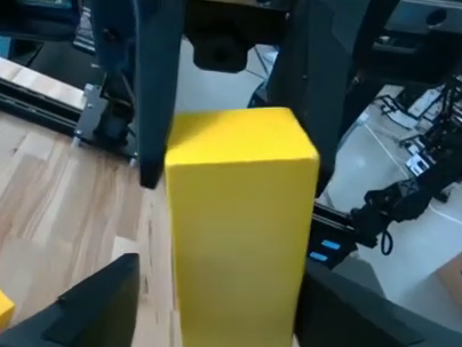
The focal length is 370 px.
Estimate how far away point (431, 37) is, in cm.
13.9
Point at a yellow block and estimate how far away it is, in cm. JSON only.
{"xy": [241, 163], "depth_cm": 7.2}
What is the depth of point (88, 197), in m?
0.579
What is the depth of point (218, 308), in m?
0.094
